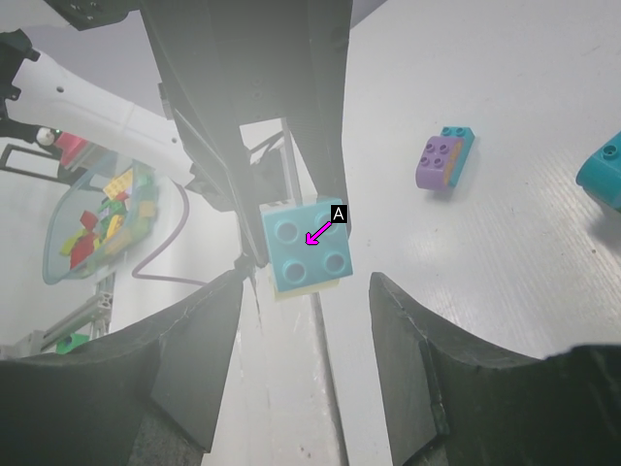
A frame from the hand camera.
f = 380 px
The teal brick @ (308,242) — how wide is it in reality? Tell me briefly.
3.1 centimeters or so.
